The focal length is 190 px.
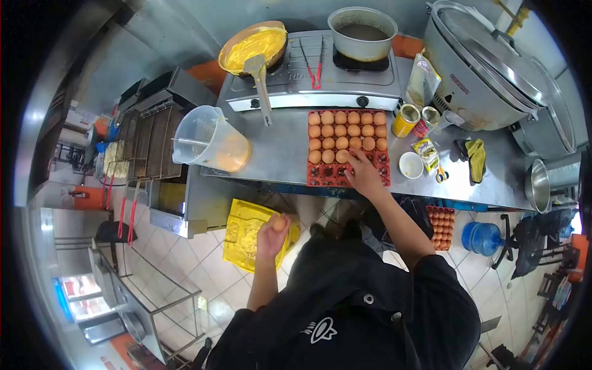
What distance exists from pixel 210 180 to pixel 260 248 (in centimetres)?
56.5

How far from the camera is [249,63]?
527 mm

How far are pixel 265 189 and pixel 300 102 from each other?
1.048 metres

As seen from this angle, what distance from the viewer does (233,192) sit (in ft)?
3.717

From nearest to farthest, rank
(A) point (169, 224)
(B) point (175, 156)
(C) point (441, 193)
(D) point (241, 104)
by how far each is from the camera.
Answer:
(B) point (175, 156), (C) point (441, 193), (D) point (241, 104), (A) point (169, 224)

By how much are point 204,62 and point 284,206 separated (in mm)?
1206

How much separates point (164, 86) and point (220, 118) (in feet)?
1.339

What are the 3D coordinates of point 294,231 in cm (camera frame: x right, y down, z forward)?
(-9.3, 31.3, 149.9)

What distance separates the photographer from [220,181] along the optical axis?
39.20 inches

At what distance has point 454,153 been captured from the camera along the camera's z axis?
0.595 metres

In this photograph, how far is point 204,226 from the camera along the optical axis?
89.0 centimetres

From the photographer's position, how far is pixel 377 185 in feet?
1.571

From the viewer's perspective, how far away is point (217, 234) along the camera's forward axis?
5.502 feet

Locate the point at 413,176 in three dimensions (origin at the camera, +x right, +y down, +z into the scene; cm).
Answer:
(39.8, -5.8, 62.0)

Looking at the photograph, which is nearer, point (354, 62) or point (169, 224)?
point (354, 62)

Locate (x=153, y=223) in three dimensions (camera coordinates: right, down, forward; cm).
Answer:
(-91.3, 18.6, 85.9)

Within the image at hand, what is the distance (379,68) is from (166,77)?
34.76 inches

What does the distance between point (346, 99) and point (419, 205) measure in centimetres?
62.6

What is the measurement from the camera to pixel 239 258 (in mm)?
1045

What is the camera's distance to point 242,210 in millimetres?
1064

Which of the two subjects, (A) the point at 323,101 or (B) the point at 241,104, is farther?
(B) the point at 241,104

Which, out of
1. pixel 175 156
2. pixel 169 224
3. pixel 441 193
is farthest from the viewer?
pixel 169 224
